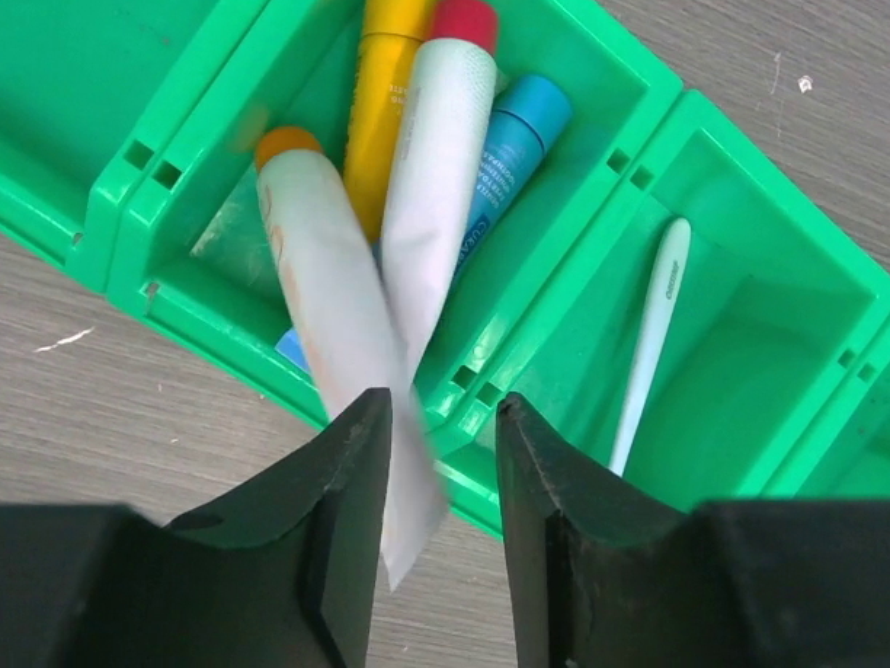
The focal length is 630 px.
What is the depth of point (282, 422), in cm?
28.3
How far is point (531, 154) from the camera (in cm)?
24.8
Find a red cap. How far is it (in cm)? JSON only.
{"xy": [466, 16], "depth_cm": 22.3}
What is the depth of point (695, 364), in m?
0.304
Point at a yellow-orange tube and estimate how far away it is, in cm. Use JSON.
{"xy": [410, 5], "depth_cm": 23.2}
